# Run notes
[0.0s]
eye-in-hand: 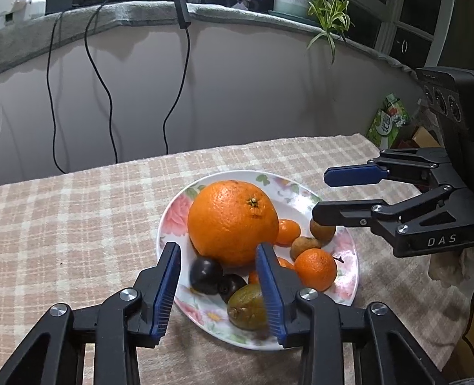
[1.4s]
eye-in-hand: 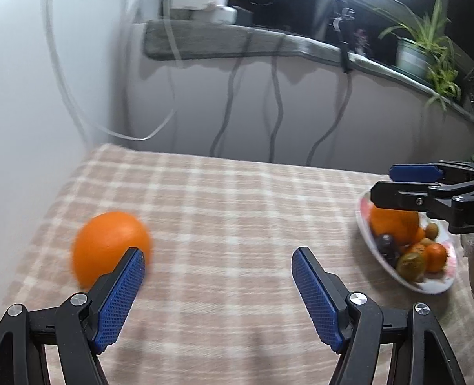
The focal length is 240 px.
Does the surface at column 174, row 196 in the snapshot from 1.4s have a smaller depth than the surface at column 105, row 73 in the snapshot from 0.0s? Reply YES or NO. YES.
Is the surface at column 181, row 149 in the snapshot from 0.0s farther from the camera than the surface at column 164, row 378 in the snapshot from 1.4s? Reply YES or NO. YES.
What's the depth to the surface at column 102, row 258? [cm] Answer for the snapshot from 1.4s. 14.4 centimetres.
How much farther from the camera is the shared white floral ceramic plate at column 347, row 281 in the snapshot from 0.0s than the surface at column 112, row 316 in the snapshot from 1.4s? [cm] 10.9 centimetres.
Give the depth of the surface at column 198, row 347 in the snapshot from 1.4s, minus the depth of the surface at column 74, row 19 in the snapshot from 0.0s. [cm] -8.4 centimetres.
